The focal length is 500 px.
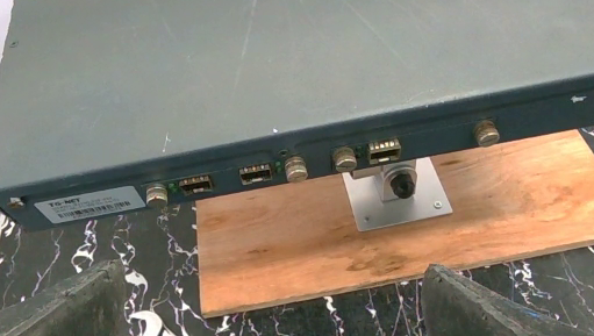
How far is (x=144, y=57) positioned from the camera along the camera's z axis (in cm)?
26.0

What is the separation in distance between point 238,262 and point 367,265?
132 millimetres

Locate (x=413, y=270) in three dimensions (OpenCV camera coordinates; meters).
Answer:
(0.113, 0.101, 0.489)

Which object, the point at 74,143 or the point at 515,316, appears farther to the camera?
the point at 74,143

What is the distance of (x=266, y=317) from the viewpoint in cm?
48.4

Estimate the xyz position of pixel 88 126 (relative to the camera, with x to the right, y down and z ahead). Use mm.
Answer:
(-99, -20, 238)

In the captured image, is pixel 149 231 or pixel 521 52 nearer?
pixel 521 52

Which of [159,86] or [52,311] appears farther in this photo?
[159,86]

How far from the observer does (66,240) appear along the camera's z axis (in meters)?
0.58

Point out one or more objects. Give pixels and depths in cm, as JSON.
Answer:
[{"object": "wooden board", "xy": [402, 254], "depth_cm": 50.1}]

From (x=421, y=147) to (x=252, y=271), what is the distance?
0.996ft

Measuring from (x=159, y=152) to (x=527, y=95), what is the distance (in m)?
0.17

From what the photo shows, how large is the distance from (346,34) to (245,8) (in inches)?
2.29

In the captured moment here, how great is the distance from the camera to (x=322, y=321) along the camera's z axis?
0.48 meters

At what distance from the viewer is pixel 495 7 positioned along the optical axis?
0.26 metres

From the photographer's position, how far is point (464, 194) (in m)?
0.54

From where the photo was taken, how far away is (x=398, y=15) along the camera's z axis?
0.849 ft

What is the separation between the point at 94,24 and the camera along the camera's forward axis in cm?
28.0
